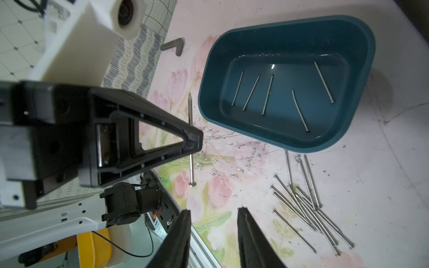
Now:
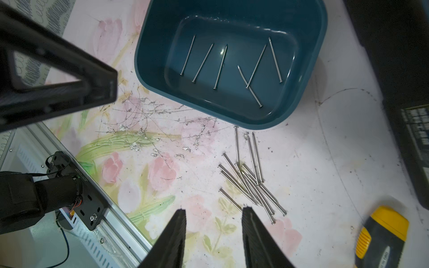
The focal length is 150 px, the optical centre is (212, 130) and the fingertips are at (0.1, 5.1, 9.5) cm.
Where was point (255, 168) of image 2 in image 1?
[310, 192]
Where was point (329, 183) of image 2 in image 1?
[414, 217]
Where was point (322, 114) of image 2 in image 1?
[390, 135]
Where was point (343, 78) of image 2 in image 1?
[414, 93]
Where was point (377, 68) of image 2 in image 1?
out of view
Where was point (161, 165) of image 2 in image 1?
[219, 183]
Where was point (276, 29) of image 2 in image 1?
[323, 53]
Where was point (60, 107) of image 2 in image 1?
[168, 155]
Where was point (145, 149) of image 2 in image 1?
[206, 168]
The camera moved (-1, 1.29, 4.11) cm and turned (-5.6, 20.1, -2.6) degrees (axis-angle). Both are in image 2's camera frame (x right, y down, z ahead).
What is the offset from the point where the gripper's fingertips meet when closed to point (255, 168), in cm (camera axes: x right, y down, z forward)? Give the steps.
Match in image 1: (310, 192)
Lens distortion: small
With the camera's turn undone = (310, 192) rotated by (5.6, -20.1, 2.6) degrees = (243, 171)
Parallax in x = 243 - 255 = -12 px
Pixels from centre = 243 - 212 = 31 px
Depth = (focal length * move right - pixels from centre * move ahead) / parallax = (150 * (-1) - 31 * 4.11) / (-12) = (-150 - 127.41) / (-12) = -277.41 / (-12) = 23.1 cm
Right of the camera: about 6.6 cm
Down from the camera: about 5.4 cm
From the fingertips = (right, down, depth) - fingertips = (6.6, 5.4, 23.1) - (0.1, 5.1, 9.5) = (6.5, 0.3, 13.6) cm
Would closing now pinch that exact spot? no
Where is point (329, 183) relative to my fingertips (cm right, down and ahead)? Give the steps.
Match in image 1: (414, 217)
Lens distortion: small
With the camera's turn undone = (414, 217) rotated by (5.6, -20.1, 2.6) degrees = (304, 183)
Parallax in x = 304 - 329 = -25 px
Pixels from centre = 304 - 212 = 92 px
Depth = (focal length * move right - pixels from centre * move ahead) / parallax = (150 * (-1) - 92 * 4.11) / (-25) = (-150 - 378.12) / (-25) = -528.12 / (-25) = 21.1 cm
Right of the camera: about 16.5 cm
Down from the camera: about 7.0 cm
From the fingertips = (right, down, depth) - fingertips = (16.5, 7.0, 21.1) - (0.1, 5.1, 9.5) = (16.4, 1.9, 11.6) cm
Would closing now pinch that exact spot? no
